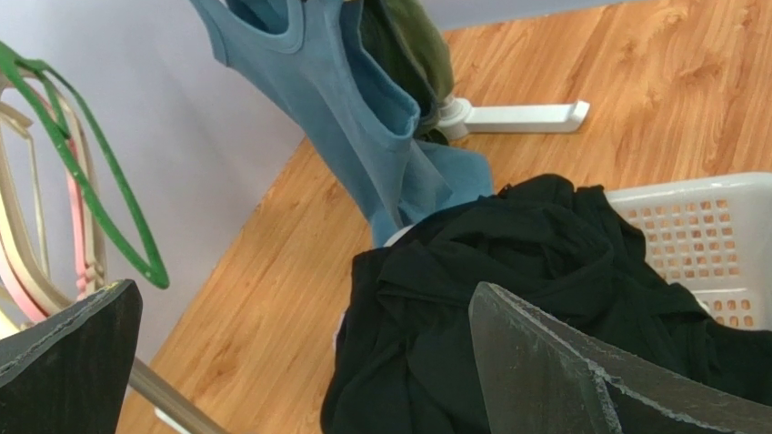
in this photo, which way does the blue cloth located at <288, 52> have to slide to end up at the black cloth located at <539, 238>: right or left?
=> right
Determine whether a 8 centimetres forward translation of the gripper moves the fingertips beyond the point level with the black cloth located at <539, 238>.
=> No.
